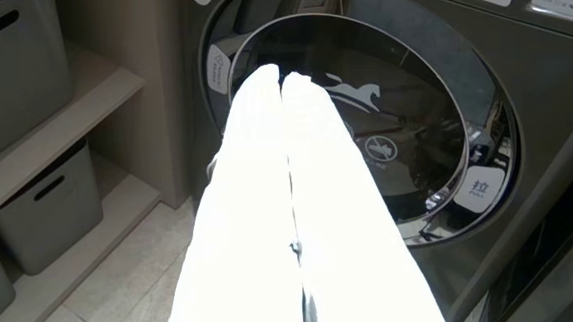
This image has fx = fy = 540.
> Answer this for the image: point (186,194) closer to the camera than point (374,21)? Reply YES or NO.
NO.
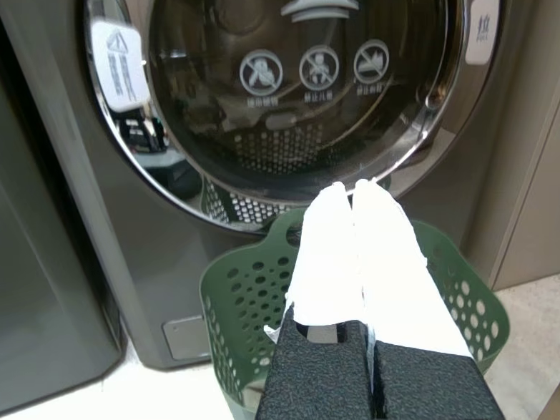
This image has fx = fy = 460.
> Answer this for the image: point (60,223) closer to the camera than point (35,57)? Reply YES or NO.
NO.
